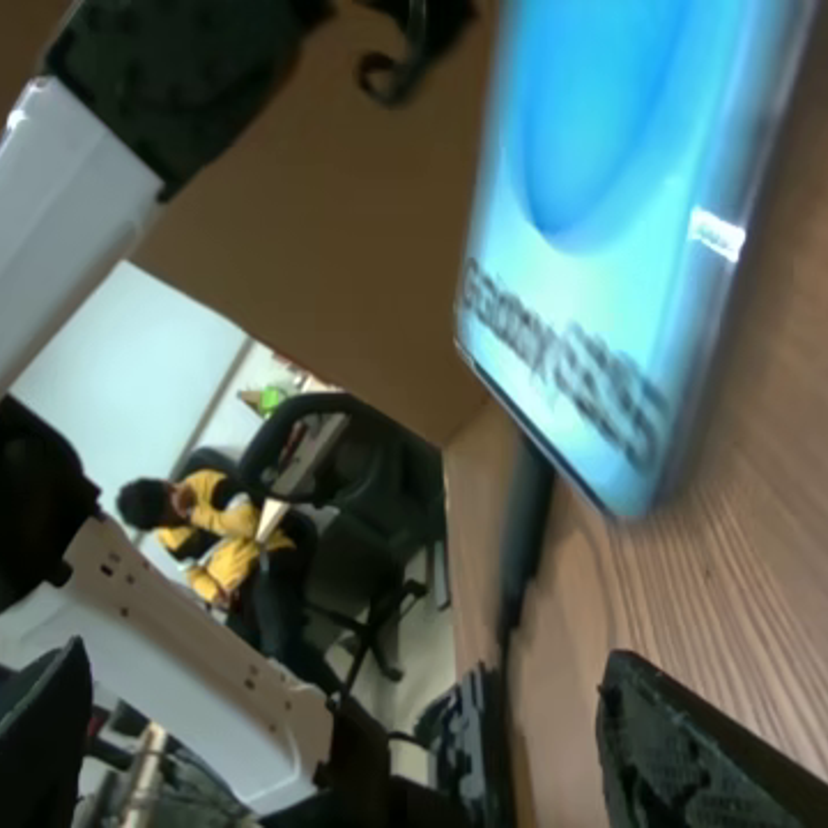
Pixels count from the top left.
### Is the target, the phone, left or right of where the fingers are?
right

